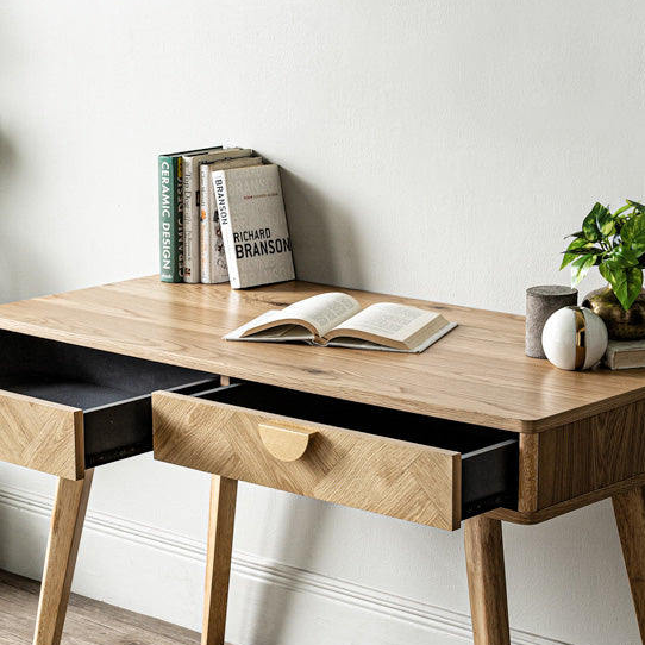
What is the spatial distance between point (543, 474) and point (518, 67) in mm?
760

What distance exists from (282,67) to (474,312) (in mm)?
563

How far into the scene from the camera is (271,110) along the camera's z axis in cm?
273

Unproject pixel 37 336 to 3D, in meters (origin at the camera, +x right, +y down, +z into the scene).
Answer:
(-0.45, 0.02, 2.47)

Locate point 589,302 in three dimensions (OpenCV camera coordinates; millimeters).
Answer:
(369, -27, 2171)

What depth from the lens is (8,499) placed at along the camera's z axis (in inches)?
130

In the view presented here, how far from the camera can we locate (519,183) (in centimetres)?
244

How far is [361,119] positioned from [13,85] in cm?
84

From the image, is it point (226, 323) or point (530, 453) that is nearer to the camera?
point (530, 453)

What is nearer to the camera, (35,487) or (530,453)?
(530,453)

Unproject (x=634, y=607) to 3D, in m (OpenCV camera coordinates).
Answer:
(0.46, 0.42, 2.30)

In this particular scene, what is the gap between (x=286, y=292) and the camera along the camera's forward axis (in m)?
2.65

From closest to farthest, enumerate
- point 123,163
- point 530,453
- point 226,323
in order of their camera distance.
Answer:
point 530,453
point 226,323
point 123,163

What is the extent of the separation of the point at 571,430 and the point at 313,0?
102cm

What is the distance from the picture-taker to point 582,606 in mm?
2477

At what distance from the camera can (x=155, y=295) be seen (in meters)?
2.65

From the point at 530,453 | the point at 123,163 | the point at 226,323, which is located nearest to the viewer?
the point at 530,453

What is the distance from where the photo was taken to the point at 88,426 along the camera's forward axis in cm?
214

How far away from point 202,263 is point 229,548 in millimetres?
527

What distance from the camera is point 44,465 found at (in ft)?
7.18

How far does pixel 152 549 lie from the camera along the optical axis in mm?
3053

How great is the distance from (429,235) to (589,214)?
0.40m
